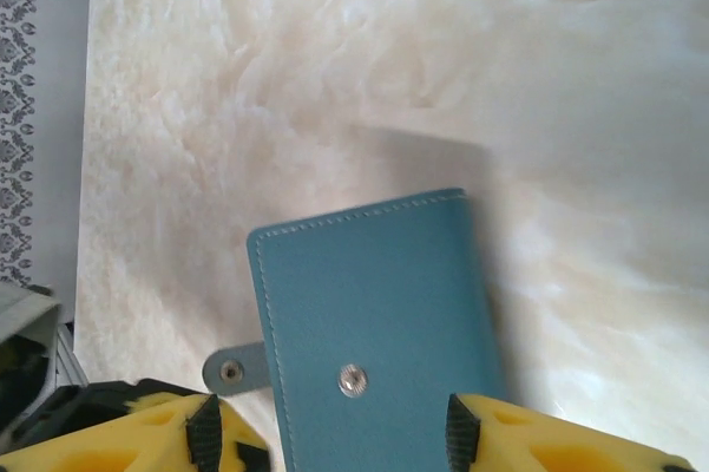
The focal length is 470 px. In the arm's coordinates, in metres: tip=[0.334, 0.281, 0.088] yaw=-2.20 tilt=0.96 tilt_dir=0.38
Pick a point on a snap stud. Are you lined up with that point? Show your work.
Snap stud: at (353, 380)
Where the gripper would land if lowered vertically: (524, 355)
Offset right in the image ~ -0.032 m
Offset up in the image ~ -0.006 m
Image right, in the arm's axes = (cos(yaw), sin(yaw)) = (cos(-2.20), sin(-2.20)) = (-0.589, -0.808)
Image up, in the arm's axes = (-sin(yaw), cos(yaw)) = (0.808, -0.589)
Move = offset right * image right + offset up * image up = -0.032 * (-0.589, -0.808) + (-0.006) * (0.808, -0.589) = (0.014, 0.029) m
Goal = tip + move = (0.334, 0.281) + (0.014, 0.029) = (0.348, 0.310) m
Length of the move = sqrt(0.014**2 + 0.029**2) = 0.032 m
Lined up (within 0.02 m)? 0.032 >= 0.02, so no
